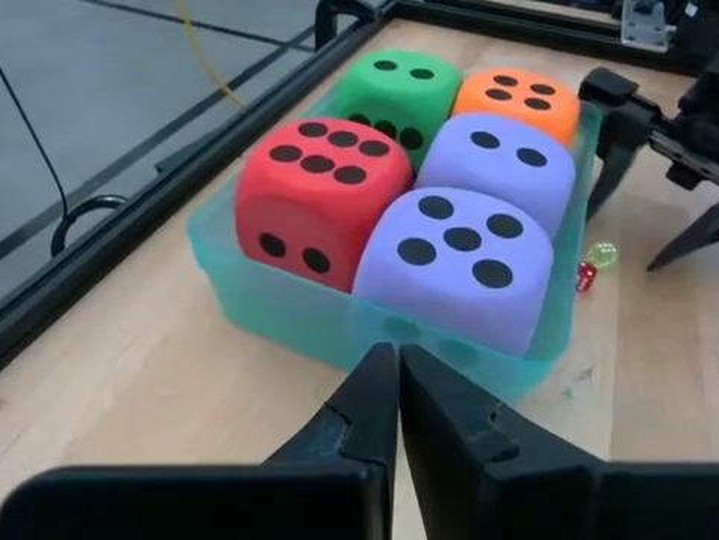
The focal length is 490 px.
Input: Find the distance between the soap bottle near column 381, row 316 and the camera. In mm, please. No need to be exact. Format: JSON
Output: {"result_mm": null}
Input: Of the teal tray near column 315, row 306 and point column 343, row 456, which has the smaller depth? Format: JSON
Output: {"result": "point column 343, row 456"}
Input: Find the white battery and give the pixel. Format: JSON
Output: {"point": null}
